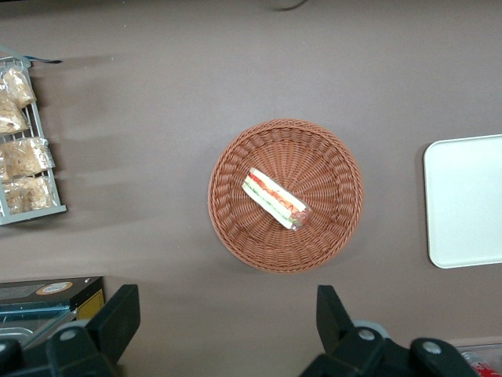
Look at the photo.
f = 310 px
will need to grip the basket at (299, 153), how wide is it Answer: 288 millimetres.
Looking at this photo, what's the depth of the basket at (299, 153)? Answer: 609 millimetres.
